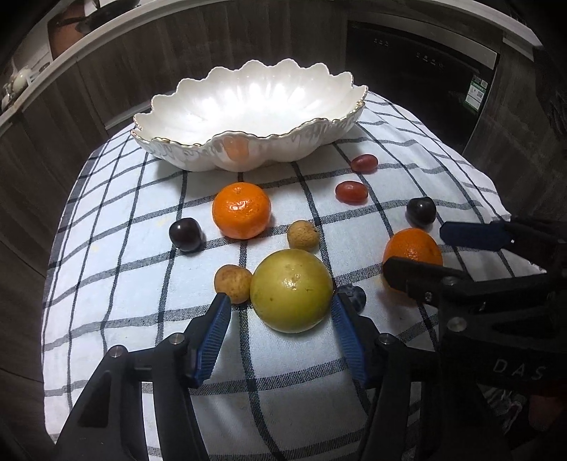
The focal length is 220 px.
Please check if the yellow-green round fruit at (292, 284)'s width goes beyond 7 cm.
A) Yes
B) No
B
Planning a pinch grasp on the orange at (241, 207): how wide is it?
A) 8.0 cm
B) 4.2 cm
B
